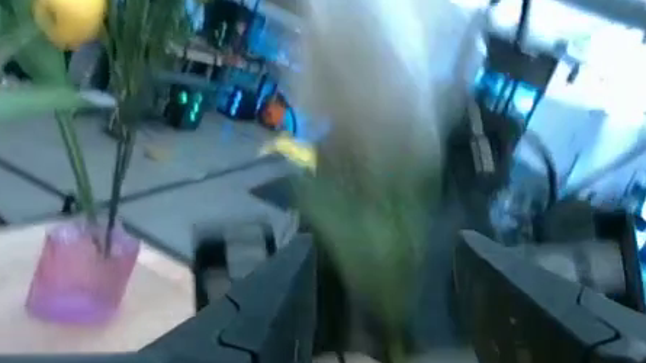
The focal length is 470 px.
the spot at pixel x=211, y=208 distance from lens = 3.4 metres
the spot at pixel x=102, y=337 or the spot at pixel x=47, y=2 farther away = the spot at pixel x=102, y=337
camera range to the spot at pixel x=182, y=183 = 3.6 metres
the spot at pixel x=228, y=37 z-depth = 5.5 metres
